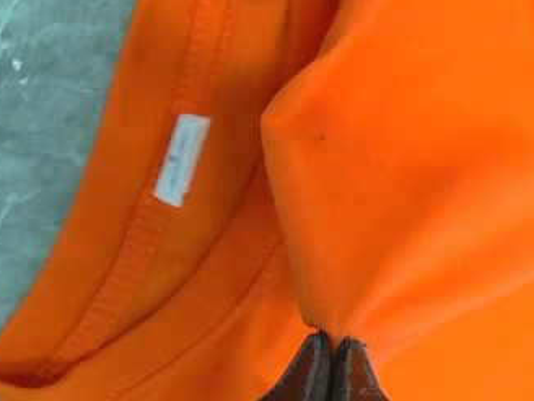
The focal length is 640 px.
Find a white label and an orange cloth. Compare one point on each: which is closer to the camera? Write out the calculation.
White label: at (191, 127), depth: about 19.6 cm
Orange cloth: at (469, 168), depth: about 22.7 cm
Comparison: 19.6 < 22.7
Closer to the camera: white label
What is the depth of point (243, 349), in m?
0.238
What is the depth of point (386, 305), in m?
0.203
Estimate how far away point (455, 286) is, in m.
0.231
